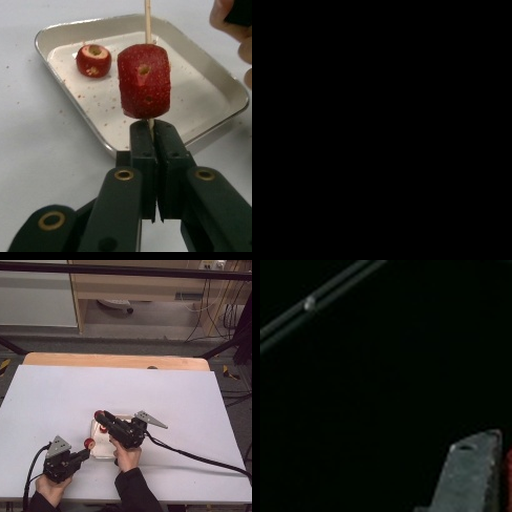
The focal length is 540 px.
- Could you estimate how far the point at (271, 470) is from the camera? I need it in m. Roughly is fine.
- 1.2 m
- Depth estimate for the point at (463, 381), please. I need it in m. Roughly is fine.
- 1.4 m
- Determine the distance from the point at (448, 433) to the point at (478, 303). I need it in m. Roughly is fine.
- 0.3 m
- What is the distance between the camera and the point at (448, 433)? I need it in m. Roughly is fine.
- 1.3 m
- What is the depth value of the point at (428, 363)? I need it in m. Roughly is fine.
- 1.3 m
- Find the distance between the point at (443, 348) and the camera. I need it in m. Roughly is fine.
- 1.4 m
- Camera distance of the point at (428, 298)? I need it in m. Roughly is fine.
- 1.4 m
